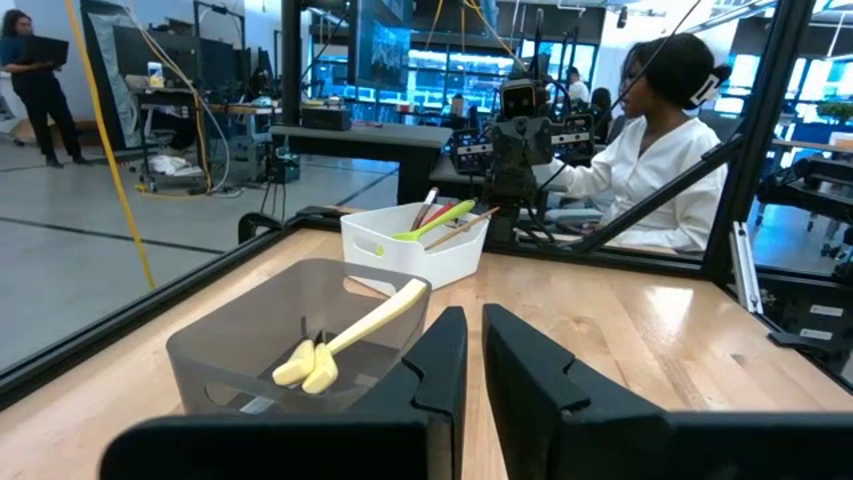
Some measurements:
What vertical jog, in the gripper's own frame, puts the fingertips in line with the grey rectangular plastic bin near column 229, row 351, in cm? 13.9 down
How far must the jaws travel forward to reach the level of the grey rectangular plastic bin, in cm? Digits only. 19.2
sideways move needed to align with the grey rectangular plastic bin, in cm? 16.8 left
